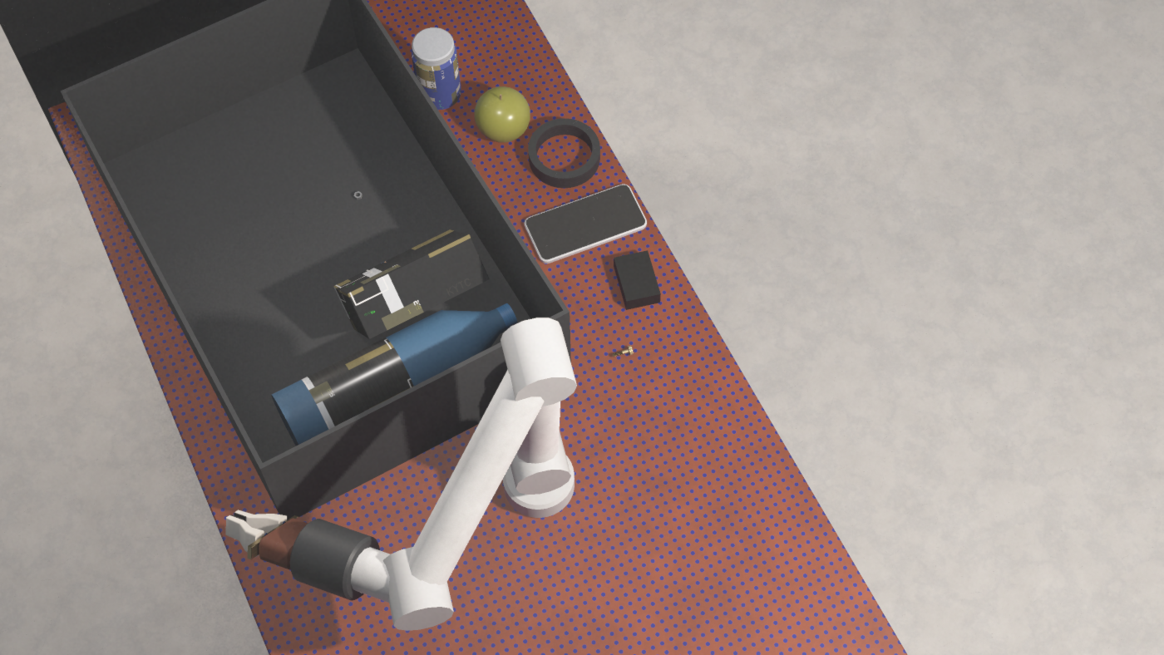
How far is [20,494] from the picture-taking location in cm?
279.7

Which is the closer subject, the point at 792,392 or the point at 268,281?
the point at 268,281

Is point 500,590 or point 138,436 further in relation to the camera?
point 138,436

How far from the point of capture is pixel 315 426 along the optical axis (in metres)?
2.05

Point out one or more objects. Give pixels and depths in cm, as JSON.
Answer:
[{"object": "box", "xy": [411, 283], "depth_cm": 210.7}, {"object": "bottle", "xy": [387, 369], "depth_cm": 207.1}]

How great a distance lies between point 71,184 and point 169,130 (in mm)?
824

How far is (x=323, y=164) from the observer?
2313 mm

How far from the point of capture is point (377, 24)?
87.24 inches

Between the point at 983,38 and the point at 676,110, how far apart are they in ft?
1.98

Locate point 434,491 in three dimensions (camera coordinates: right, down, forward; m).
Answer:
(-0.180, 0.201, 2.092)

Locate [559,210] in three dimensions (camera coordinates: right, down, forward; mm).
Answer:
(-29, -155, 2270)

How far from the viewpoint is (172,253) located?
224.9 centimetres

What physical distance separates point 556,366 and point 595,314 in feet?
1.45

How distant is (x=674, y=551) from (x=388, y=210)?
0.60 meters

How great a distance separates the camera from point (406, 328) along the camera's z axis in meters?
2.11

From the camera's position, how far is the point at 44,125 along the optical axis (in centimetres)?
313.7

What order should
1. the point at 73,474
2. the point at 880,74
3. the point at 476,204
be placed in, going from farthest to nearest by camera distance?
the point at 880,74
the point at 73,474
the point at 476,204

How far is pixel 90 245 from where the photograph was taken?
3017mm
